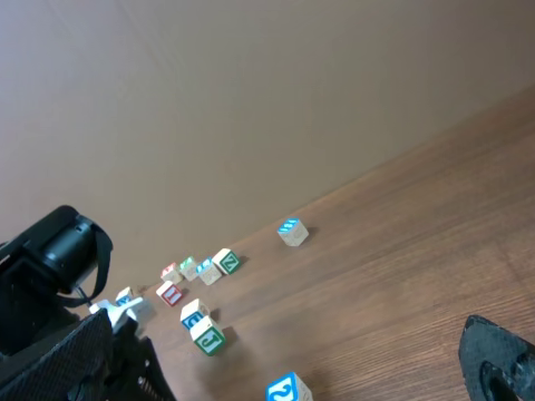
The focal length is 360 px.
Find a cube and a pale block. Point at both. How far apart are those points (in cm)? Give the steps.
Cube: pixel (206, 334), depth ≈ 43.8 cm
Pale block: pixel (194, 311), depth ≈ 49.3 cm
Difference in the image plane ≈ 3.1 cm
Depth difference = 49.3 − 43.8 = 5.5 cm
Distance = √(difference in the image plane² + depth difference²) = √(3.1² + 5.5²) = 6.3 cm
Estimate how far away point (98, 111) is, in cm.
60.1
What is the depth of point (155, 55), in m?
0.556
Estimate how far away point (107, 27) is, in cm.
54.1
